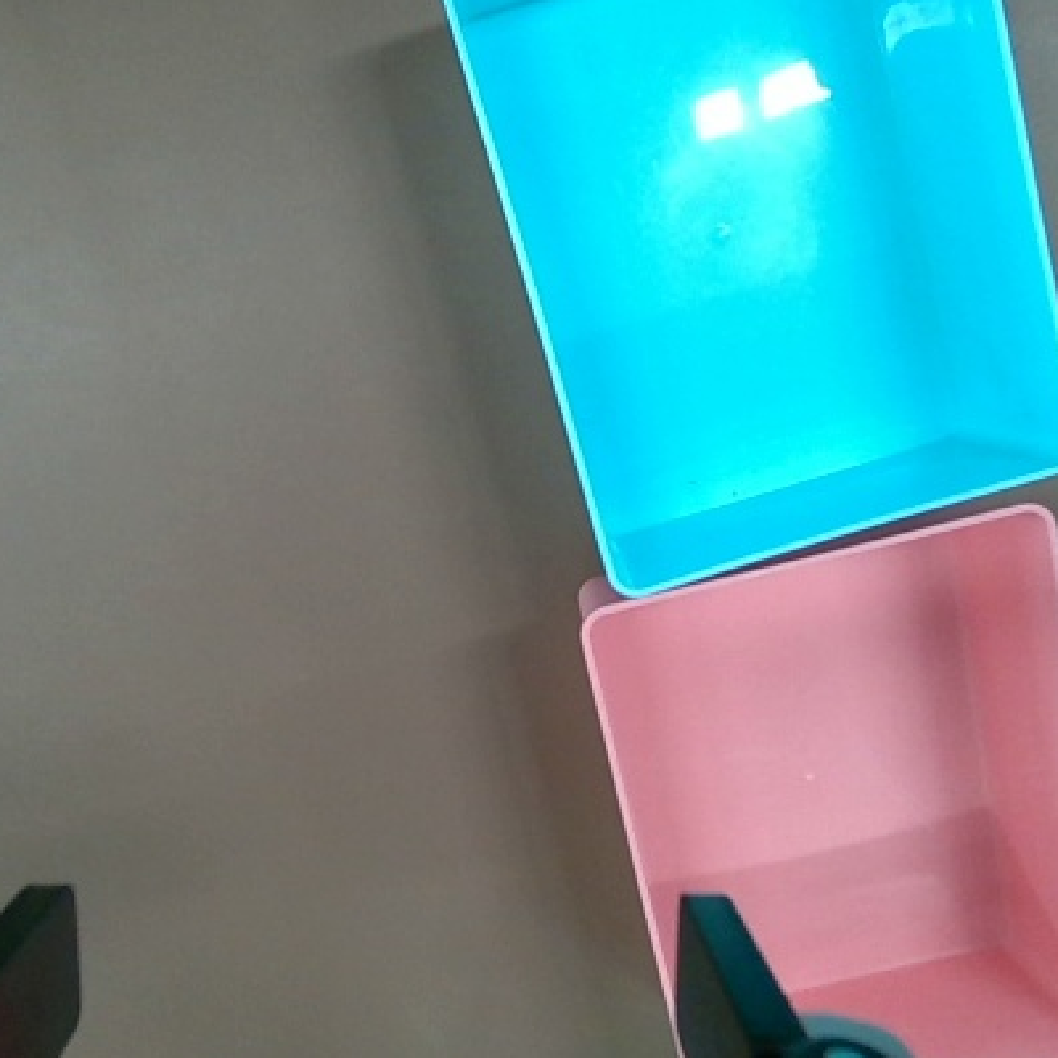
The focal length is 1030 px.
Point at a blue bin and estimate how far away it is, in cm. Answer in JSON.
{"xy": [749, 109], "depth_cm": 55.8}
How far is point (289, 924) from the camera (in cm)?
64.6
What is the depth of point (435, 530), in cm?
60.0
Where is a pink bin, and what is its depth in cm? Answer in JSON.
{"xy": [850, 749], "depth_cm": 62.3}
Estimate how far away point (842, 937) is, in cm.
64.7
